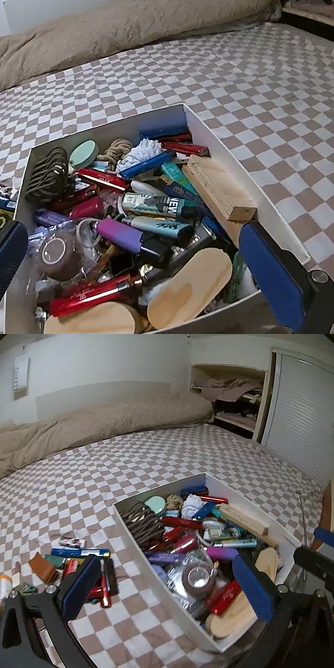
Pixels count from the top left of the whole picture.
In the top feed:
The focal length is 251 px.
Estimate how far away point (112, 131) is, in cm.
39.7
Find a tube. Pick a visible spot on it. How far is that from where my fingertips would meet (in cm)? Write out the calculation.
Where the fingertips would meet: pixel (136, 220), depth ≈ 12.9 cm
Tube: pixel (165, 205), depth ≈ 26.3 cm
Forward = object depth − fingertip depth = 26.3 − 12.9 = 13.4 cm
Right of the fingertips ≈ 3.2 cm
Down from the fingertips ≈ 2.2 cm
Straight-line distance = √(forward² + right² + down²) = √(13.4² + 3.2² + 2.2²) = 14.0 cm
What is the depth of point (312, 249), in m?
0.237
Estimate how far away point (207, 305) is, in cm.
17.0
